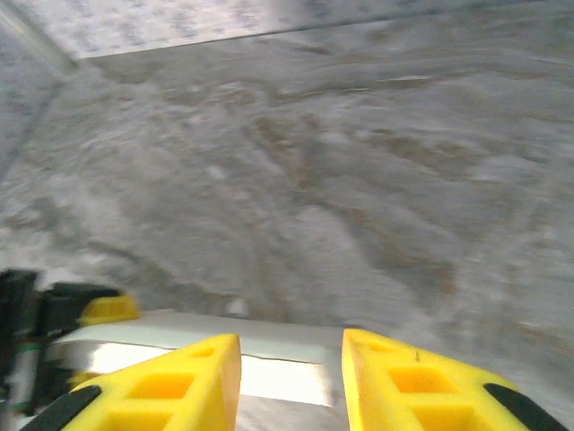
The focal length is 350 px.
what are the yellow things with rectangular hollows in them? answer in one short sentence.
they're the fingers of the gripper.

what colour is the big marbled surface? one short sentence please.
it's mostly grey with some brownish streaks.

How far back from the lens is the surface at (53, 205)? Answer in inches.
20.8 inches.

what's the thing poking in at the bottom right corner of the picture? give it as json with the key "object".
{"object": "gripper finger"}

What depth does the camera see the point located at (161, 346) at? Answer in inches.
8.4 inches.

